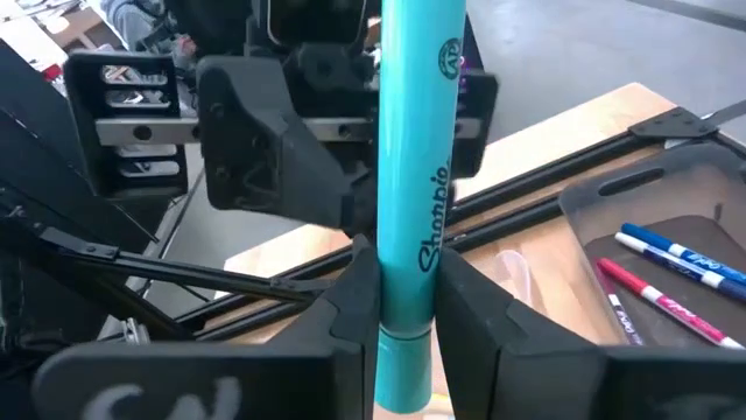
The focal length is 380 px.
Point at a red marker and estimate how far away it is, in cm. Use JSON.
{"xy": [610, 267], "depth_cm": 36.5}
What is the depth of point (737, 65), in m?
1.68
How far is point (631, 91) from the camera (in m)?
0.55
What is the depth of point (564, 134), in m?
0.54
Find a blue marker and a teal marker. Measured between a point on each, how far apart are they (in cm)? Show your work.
Blue marker: at (648, 237), depth ≈ 36.5 cm
Teal marker: at (423, 22), depth ≈ 7.9 cm
Offset in the image plane ≈ 26.9 cm
Depth offset = 36.5 - 7.9 = 28.6 cm
Straight-line distance = sqrt(offset in the image plane^2 + depth offset^2) = sqrt(26.9^2 + 28.6^2) = 39.3 cm
